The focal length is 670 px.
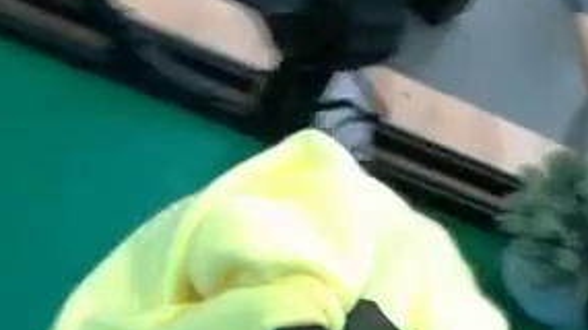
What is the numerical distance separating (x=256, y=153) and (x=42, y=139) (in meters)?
0.184

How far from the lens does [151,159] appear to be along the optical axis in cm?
54.9

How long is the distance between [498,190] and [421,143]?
92mm

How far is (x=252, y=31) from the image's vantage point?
0.705 meters

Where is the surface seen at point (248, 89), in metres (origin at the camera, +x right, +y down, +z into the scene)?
(-0.043, -0.068, 0.631)

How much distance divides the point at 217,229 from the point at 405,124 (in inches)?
23.96

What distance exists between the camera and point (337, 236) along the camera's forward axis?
0.111 meters

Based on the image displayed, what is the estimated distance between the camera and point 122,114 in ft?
1.871

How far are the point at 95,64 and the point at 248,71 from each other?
5.55 inches

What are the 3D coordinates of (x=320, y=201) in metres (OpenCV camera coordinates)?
(0.005, 0.007, 0.118)

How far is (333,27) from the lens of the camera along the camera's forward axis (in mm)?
552

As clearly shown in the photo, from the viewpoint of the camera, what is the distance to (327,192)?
0.120 m

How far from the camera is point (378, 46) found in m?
0.547

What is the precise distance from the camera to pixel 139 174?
1.752 ft

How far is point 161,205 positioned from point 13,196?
0.363ft

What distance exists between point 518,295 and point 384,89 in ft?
0.841

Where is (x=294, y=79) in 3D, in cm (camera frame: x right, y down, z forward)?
(-0.1, -7.4, 60.1)

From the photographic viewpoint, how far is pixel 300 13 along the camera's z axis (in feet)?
1.927
